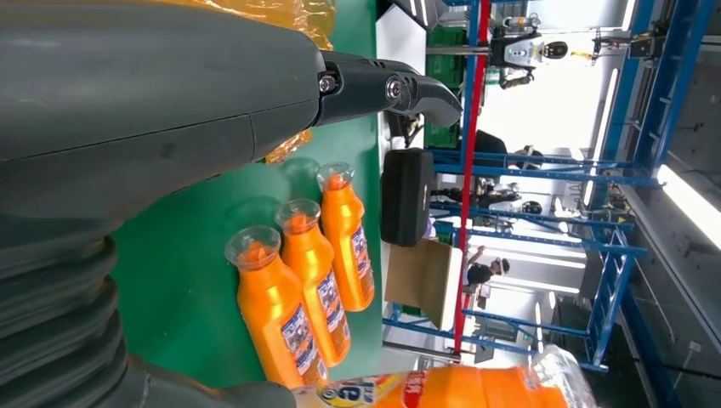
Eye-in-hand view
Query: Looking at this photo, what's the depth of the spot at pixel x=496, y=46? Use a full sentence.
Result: The camera depth at the spot at pixel x=496, y=46 is 12.7 ft.
